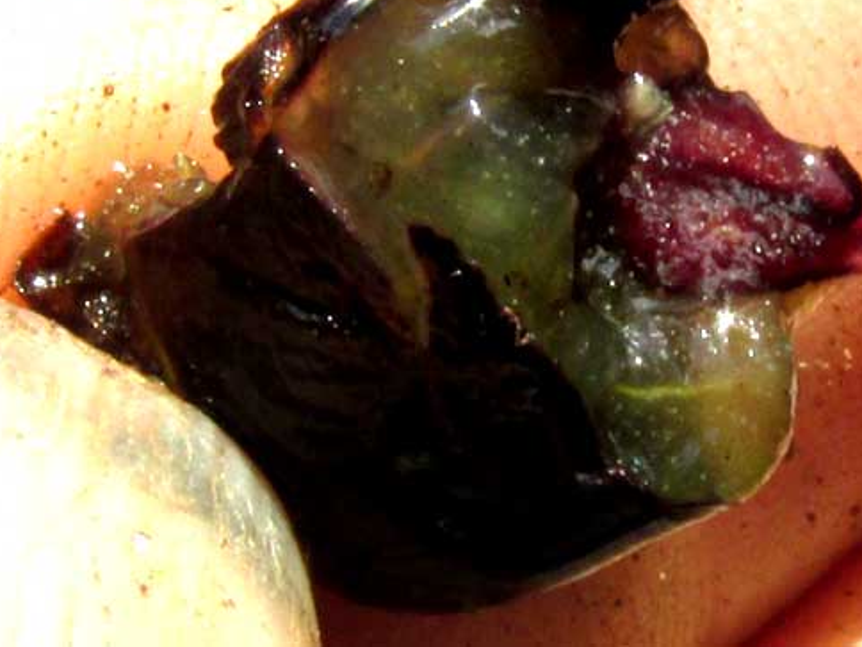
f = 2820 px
Q1. What's the depth to the shiny black fruit skin at 383,401? In cm, please. Number only.
A1. 6.5

